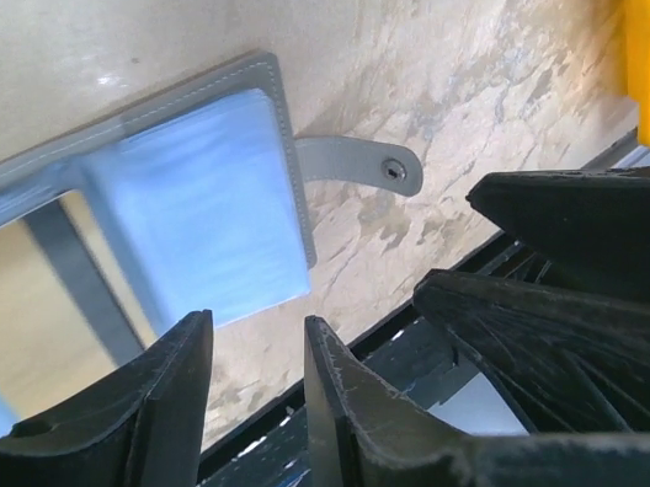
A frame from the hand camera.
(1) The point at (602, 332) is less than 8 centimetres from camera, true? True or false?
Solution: False
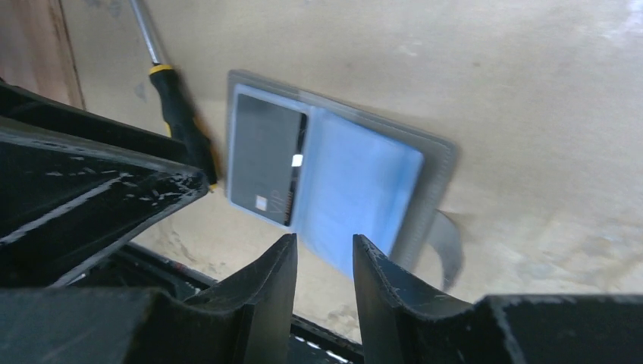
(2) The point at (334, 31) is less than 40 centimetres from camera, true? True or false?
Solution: True
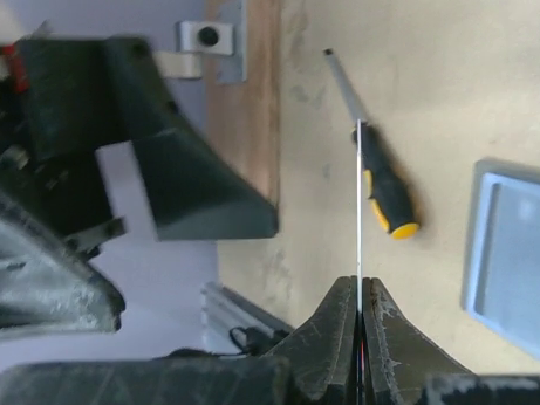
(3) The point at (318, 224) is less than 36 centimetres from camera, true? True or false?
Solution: False
